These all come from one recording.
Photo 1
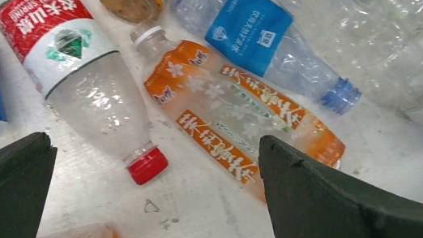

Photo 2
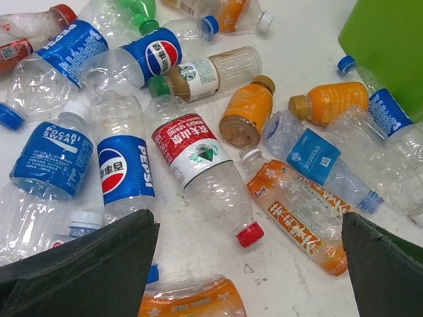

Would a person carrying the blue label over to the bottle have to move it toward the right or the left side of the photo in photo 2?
Right.
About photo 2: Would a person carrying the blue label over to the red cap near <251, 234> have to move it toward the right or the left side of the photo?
Right.
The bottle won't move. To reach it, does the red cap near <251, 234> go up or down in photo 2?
Up.
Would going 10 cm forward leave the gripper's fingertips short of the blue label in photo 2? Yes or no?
Yes.
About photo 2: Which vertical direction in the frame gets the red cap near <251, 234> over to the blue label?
Up.
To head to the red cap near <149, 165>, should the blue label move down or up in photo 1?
Down.
